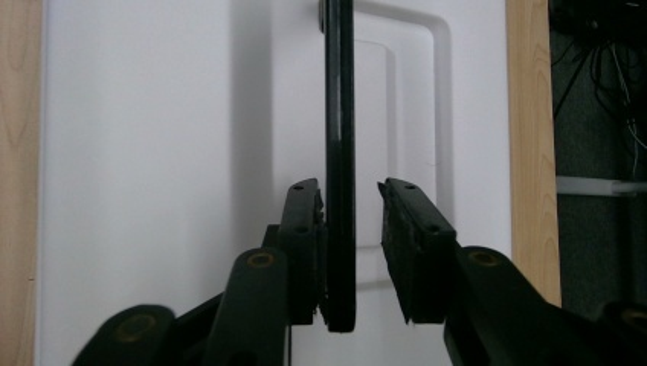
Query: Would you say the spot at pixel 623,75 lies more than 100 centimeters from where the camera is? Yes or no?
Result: Yes.
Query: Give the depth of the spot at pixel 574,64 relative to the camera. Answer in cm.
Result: About 127.4 centimeters.
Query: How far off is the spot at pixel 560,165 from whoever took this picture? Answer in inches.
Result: About 48.4 inches.
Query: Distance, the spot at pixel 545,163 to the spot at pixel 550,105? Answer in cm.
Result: About 6.5 centimeters.
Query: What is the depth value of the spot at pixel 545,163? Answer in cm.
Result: About 35.7 centimeters.
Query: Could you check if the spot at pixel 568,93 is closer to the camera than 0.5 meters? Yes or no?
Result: No.
